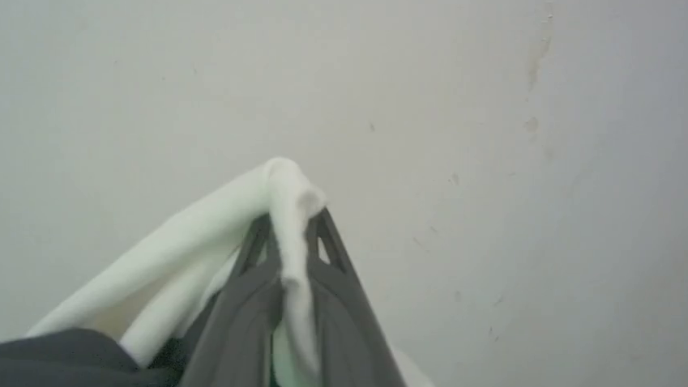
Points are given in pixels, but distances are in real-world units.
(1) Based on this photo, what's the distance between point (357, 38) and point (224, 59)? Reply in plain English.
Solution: The segment joining point (357, 38) and point (224, 59) has a length of 13.3 cm.
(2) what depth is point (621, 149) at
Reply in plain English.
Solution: The distance from the camera to point (621, 149) is 47.2 cm.
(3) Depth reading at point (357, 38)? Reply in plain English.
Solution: From the lens, point (357, 38) is about 38.5 cm away.
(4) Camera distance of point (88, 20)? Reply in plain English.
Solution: Measured from the camera, point (88, 20) is 33.9 cm away.
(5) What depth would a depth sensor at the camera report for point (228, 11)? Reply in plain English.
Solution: The camera's distance to point (228, 11) comes out to 35.6 cm.
